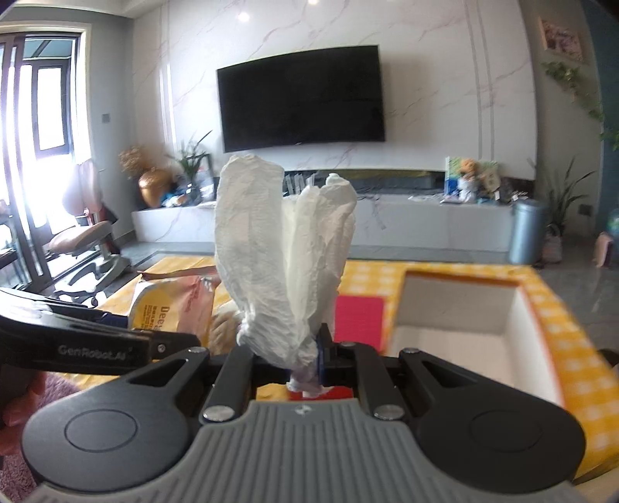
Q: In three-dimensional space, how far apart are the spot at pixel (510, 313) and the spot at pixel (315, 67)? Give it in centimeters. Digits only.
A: 187.7
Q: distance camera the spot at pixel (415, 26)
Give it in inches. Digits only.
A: 54.5
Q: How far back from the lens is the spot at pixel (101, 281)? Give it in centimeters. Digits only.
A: 158.9
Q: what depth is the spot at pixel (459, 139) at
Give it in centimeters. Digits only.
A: 165.1
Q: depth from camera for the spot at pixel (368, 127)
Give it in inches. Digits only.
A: 67.8
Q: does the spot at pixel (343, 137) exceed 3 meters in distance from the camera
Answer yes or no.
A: No.
